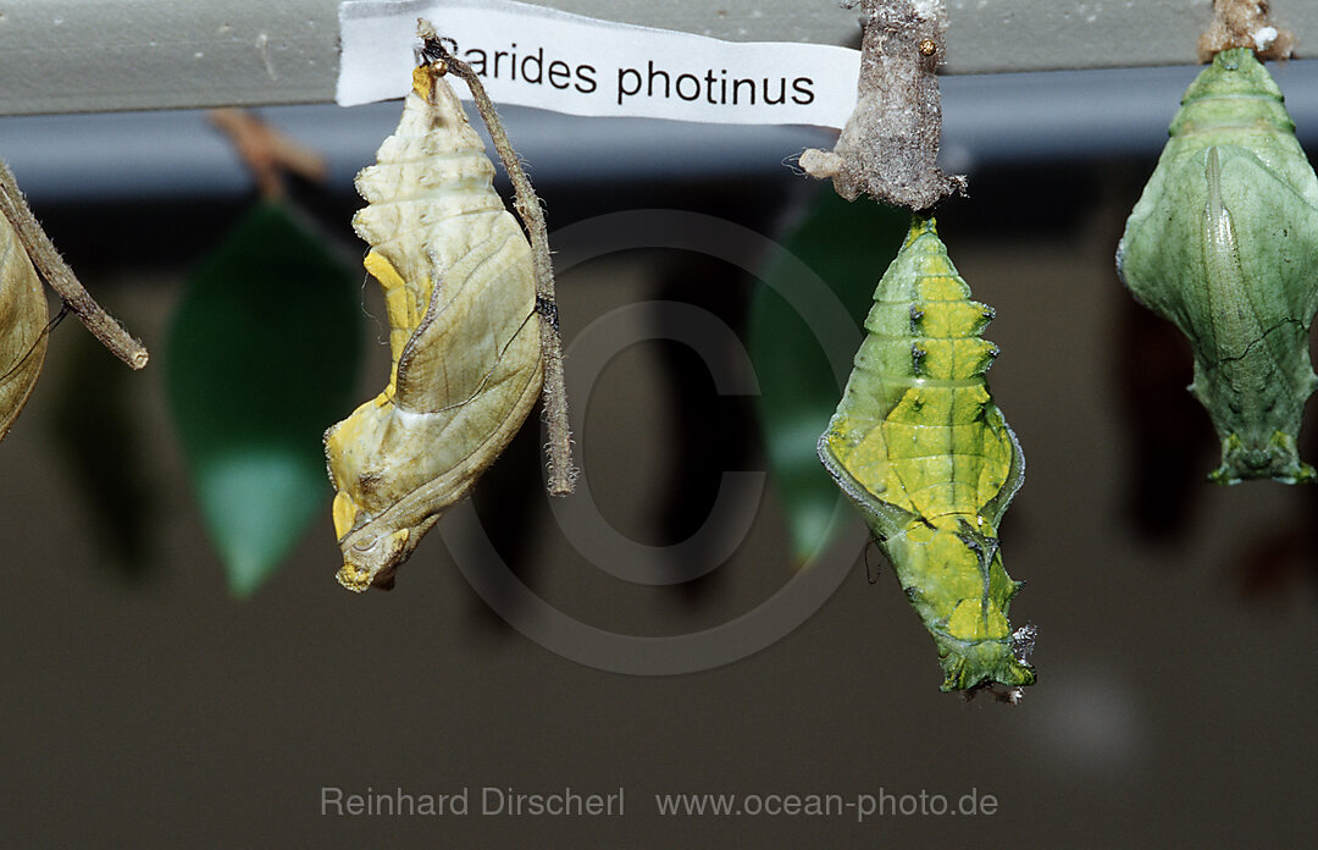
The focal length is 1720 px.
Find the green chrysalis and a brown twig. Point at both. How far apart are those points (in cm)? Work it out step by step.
Green chrysalis: pixel (934, 461), depth ≈ 9.8 cm
Brown twig: pixel (540, 261), depth ≈ 9.6 cm
Difference across the image ≈ 2.5 cm
Depth difference = 9.8 - 9.6 = 0.2 cm
Distance = √(difference across the image² + depth difference²) = √(2.5² + 0.2²) = 2.5 cm
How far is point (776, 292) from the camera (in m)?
0.13
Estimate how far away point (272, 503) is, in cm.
13.5
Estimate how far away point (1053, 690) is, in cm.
13.6
